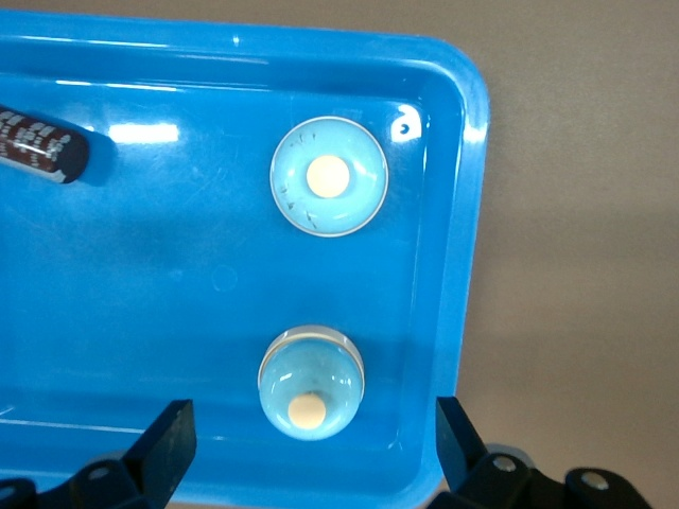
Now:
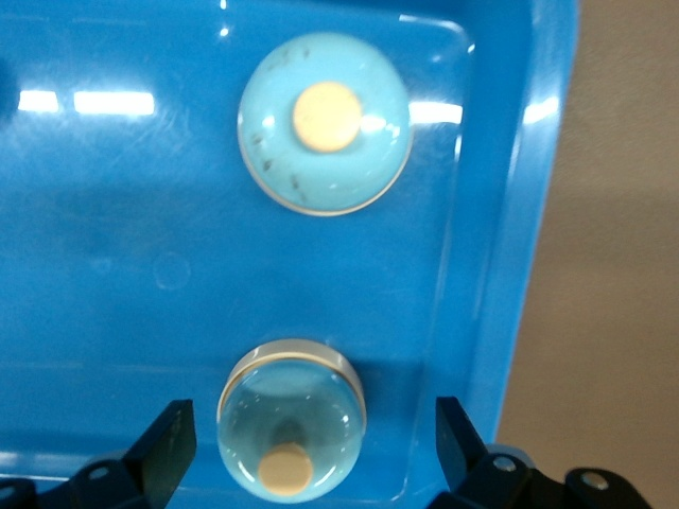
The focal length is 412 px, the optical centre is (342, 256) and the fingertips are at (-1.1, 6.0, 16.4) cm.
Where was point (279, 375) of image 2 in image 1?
[301, 349]
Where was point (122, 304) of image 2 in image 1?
[190, 302]
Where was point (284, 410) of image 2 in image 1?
[305, 372]
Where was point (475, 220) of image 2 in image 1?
[434, 236]
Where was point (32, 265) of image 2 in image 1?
[128, 276]
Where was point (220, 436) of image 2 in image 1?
[261, 392]
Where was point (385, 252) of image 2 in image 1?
[375, 260]
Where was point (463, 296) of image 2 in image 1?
[428, 289]
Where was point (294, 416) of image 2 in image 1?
[312, 376]
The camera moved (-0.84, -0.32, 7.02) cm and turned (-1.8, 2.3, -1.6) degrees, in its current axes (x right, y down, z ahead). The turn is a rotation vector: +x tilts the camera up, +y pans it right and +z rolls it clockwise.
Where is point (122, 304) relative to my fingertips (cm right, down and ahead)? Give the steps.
In image 1: (190, 302)
Lens distortion: small
Without the rotation = (190, 302) rotated by (1.8, -2.3, 1.6) degrees = (170, 285)
Disparity in x = 170 - 122 = 48 px
Pixels from centre = 170 - 342 = -172 px
Depth = (focal length * move right - pixels from centre * move ahead) / disparity = (412 * (-0.84) - (-172) * 7.02) / 48 = (-346.08 - (-1207.44)) / 48 = 861.36 / 48 = 17.9 cm
Right of the camera = (x - centre x) * depth / focal length = (122 - 342) * 17.9 / 412 = -9.6 cm
Down from the camera = (y - centre y) * depth / focal length = (304 - 256) * 17.9 / 412 = 2.1 cm
From the fingertips = (right, down, depth) - fingertips = (-9.6, 2.1, 17.9) - (-1.1, 6.0, 16.4) = (-8.5, -3.9, 1.5) cm
Is that point where the fingertips would close? no
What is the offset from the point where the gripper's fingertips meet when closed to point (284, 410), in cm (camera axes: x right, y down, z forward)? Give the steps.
In image 1: (305, 372)
Lens distortion: small
Without the rotation = (305, 372) rotated by (1.8, -2.3, 1.6) degrees = (286, 357)
Disparity in y = 357 - 410 = -53 px
Pixels from centre = 357 - 256 = 101 px
Depth = (focal length * move down - pixels from centre * move ahead) / disparity = (412 * (-0.32) - 101 * 7.02) / (-53) = (-131.84 - 709.02) / (-53) = -840.86 / (-53) = 15.9 cm
Right of the camera = (x - centre x) * depth / focal length = (284 - 342) * 15.9 / 412 = -2.2 cm
Down from the camera = (y - centre y) * depth / focal length = (410 - 256) * 15.9 / 412 = 5.9 cm
From the fingertips = (right, down, depth) - fingertips = (-2.2, 5.9, 15.9) - (-1.1, 6.0, 16.4) = (-1.1, -0.1, -0.5) cm
Is that point where the fingertips would close? yes
